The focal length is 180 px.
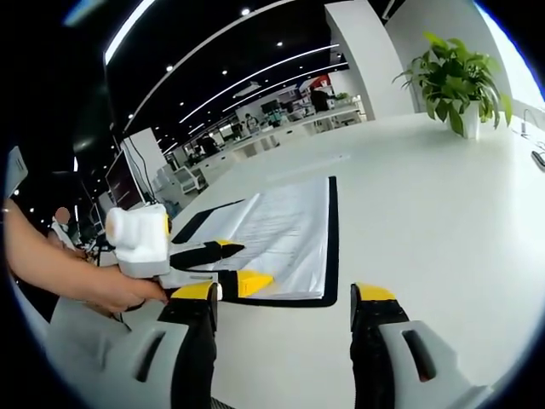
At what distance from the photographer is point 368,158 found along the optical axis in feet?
1.441

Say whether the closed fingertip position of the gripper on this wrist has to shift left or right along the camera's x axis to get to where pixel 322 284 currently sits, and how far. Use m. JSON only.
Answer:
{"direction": "right", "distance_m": 0.042}

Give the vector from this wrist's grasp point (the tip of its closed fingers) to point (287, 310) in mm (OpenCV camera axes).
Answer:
(4, 51, 51)

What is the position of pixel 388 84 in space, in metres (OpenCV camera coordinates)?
(1.590, -1.803, 1.794)

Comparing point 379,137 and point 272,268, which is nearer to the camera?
point 272,268

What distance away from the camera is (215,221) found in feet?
1.531

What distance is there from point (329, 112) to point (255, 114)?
380.2cm

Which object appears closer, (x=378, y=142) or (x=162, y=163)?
(x=378, y=142)

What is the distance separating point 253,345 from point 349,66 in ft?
11.081

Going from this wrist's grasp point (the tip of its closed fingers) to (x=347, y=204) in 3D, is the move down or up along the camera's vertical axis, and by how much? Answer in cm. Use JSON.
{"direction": "up", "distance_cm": 6.9}

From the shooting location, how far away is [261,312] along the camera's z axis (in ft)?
0.609

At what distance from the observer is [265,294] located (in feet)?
0.646

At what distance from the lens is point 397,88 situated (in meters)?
1.778

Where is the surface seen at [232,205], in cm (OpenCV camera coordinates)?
(-13.6, -0.8, 51.2)

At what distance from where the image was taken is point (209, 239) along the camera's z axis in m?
0.384

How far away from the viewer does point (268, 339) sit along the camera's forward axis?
0.495 ft

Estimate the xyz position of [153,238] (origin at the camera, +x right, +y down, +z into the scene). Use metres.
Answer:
(-0.127, 0.030, 0.148)

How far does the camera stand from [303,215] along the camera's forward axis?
31.2 centimetres

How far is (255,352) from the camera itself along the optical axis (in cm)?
14.0

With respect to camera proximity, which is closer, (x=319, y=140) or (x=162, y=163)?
(x=319, y=140)

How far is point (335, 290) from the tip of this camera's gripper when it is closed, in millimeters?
80

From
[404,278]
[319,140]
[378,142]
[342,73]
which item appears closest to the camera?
[404,278]

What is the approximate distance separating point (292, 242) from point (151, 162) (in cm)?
476.3

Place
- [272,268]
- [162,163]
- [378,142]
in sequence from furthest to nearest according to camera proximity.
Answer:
[162,163]
[378,142]
[272,268]

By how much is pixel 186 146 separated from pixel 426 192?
231.29 inches

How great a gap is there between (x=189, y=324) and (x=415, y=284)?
0.201m

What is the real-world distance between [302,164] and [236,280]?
49.6cm
